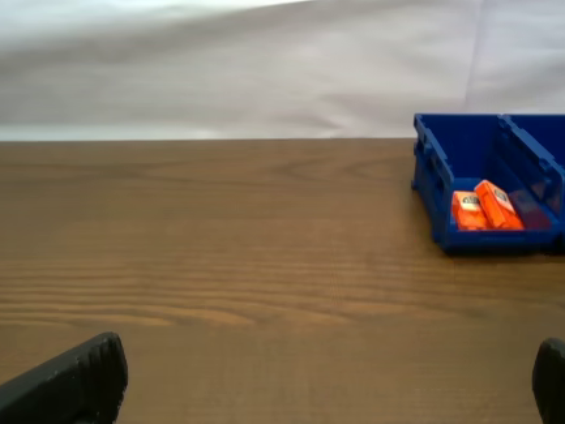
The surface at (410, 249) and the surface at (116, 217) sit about twelve inches from each other.
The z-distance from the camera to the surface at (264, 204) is eighteen inches.
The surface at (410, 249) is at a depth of fifteen inches.
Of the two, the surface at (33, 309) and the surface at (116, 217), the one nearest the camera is the surface at (33, 309).
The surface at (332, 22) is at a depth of twenty inches.
